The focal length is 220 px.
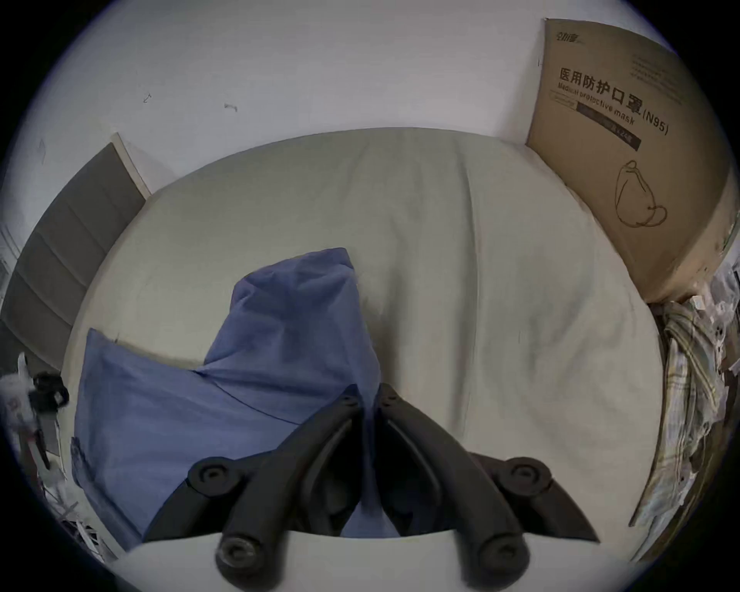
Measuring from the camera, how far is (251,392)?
6.06 inches

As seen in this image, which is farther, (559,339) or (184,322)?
(184,322)

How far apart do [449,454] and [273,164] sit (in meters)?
0.552

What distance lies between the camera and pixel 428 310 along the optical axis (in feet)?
0.633

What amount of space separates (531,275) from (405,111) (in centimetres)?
57.6

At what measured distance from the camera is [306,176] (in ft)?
1.143

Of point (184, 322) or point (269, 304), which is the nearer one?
point (269, 304)

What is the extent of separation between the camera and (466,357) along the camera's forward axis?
0.549ft

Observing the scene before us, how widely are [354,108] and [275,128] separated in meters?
0.245

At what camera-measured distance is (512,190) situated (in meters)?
0.299

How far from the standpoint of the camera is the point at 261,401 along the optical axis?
0.497 ft

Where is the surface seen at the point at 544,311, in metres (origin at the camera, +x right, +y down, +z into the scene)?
(0.183, 0.015, 0.183)

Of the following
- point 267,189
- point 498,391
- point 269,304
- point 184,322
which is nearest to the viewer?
point 498,391

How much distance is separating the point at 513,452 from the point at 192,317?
1.157ft

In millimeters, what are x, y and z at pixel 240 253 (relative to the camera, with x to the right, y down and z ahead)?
(-171, -56, 253)

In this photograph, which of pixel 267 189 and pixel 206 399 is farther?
pixel 267 189

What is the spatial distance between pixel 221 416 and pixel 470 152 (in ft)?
1.983

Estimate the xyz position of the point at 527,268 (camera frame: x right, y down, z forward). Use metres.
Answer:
(0.184, -0.032, 0.211)

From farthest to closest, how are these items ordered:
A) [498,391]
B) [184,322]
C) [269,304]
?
[184,322] > [269,304] > [498,391]

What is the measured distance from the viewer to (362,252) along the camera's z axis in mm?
235

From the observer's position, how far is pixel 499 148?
0.420 metres

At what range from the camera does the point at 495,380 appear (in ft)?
0.507

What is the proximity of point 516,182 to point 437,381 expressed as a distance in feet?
1.300
